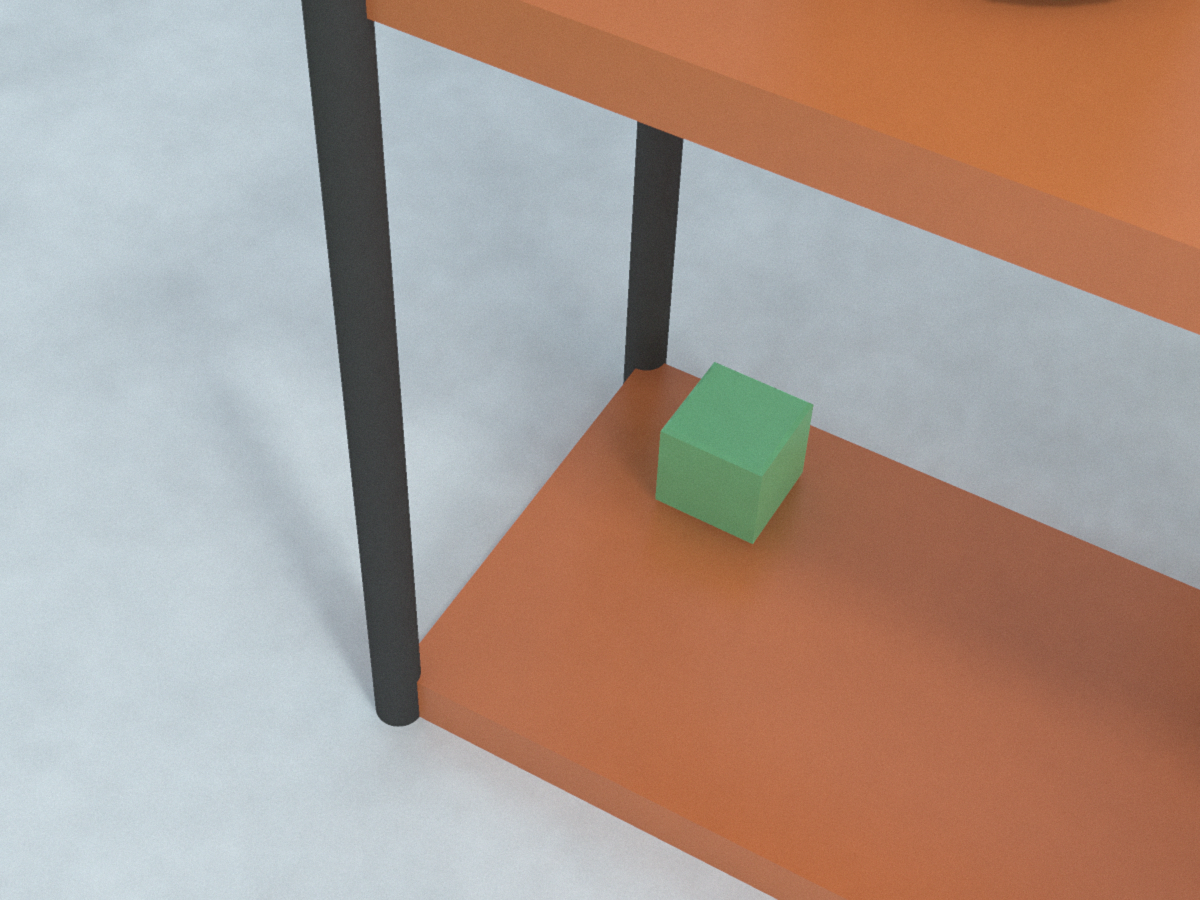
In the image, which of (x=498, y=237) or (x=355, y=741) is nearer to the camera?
(x=355, y=741)

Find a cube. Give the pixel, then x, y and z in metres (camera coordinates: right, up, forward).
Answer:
[733,451], at (0.041, 0.000, 0.585)

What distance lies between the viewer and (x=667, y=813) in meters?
0.544

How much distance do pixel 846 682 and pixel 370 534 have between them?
15.5 centimetres

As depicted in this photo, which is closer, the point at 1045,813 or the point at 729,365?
the point at 1045,813

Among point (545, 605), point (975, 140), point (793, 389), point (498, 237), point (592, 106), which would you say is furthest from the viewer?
point (592, 106)

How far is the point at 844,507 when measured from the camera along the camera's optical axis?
618mm

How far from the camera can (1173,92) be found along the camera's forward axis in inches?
13.94

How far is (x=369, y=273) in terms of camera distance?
44.1 centimetres

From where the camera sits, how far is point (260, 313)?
0.695 m

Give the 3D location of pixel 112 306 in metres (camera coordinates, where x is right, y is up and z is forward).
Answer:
(-0.176, 0.052, 0.695)

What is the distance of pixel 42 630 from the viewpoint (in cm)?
59.9

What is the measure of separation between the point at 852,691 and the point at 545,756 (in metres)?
0.093

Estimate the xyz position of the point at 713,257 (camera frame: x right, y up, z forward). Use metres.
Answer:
(0.043, 0.072, 0.721)

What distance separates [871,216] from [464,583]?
0.233 m

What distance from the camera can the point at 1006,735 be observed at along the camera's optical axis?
562 mm

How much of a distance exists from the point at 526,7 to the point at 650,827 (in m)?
0.270

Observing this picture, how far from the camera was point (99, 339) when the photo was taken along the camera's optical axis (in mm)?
684
